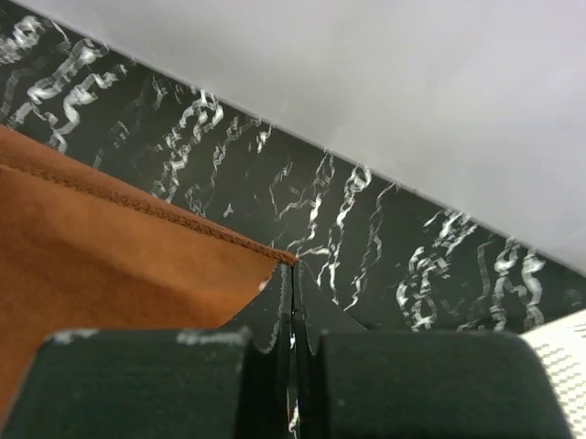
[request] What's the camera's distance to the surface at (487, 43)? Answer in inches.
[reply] It's 10.5 inches away.
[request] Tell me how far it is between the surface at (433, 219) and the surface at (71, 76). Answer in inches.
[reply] Roughly 19.0 inches in a straight line.
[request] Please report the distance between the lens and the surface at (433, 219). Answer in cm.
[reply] Close to 46.2 centimeters.
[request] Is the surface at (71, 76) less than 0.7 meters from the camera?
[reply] yep
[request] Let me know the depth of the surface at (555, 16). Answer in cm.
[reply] The camera is 23.4 centimeters from the surface at (555, 16).
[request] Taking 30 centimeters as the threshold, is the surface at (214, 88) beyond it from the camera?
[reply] yep
